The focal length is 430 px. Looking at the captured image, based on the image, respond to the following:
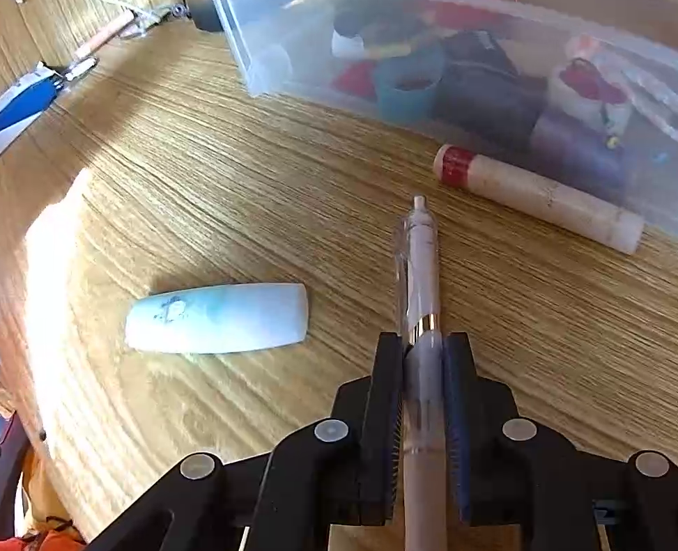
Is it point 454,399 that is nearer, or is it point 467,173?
point 454,399

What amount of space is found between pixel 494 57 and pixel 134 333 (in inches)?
6.33

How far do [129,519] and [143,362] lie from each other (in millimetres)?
104

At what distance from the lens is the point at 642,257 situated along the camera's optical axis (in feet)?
0.42

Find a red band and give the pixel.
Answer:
[456,167]

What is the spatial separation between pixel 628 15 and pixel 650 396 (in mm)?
225

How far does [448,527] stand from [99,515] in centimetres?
12.4

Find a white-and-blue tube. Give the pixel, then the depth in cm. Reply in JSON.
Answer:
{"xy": [215, 319], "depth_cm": 14.1}

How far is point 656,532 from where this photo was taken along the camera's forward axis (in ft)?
0.14

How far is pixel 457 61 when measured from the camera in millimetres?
134

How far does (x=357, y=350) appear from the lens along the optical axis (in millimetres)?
138

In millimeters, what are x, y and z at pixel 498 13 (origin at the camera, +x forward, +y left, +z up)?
(107, -46, 80)

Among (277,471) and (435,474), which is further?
(435,474)

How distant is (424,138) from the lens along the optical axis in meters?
0.18

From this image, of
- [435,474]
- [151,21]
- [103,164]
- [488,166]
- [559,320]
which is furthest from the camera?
[151,21]

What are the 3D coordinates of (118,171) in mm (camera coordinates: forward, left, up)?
(232, 137, 59)

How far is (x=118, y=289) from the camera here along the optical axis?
0.587 ft

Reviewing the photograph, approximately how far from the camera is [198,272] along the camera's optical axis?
0.565ft

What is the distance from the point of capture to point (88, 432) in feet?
0.47

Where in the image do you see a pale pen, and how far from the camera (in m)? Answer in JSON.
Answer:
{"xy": [421, 406], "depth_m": 0.111}
